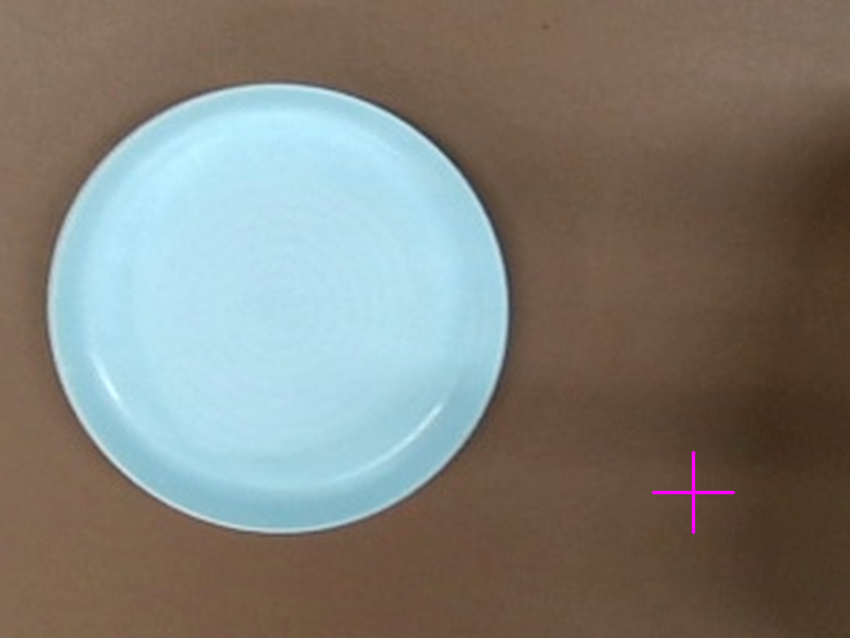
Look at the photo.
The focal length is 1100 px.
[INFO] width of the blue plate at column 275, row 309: 0.188m.
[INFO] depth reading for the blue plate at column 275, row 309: 0.457m.
